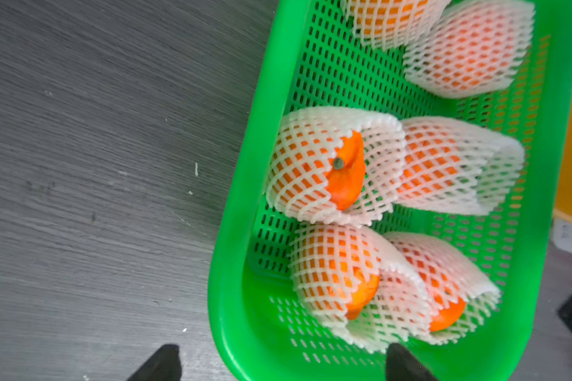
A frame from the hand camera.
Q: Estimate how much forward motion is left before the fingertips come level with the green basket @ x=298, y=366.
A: 1.1 inches
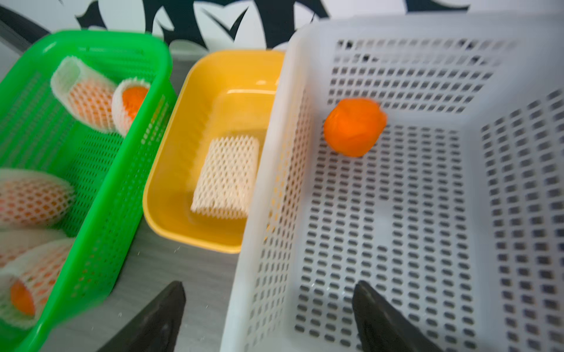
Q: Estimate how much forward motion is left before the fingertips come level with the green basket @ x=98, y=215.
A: 3.9 inches
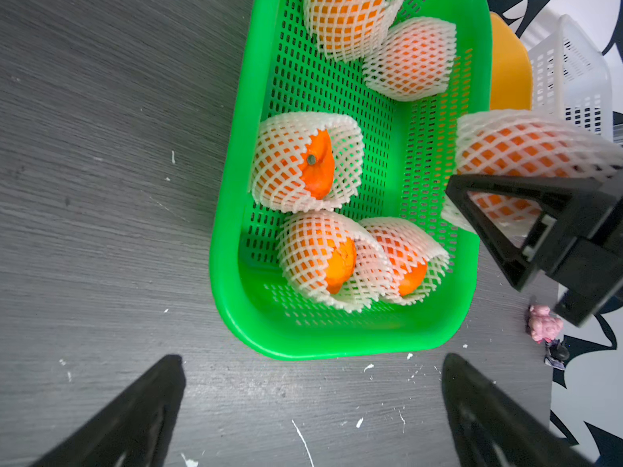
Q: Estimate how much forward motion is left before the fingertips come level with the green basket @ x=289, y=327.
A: 2.5 inches
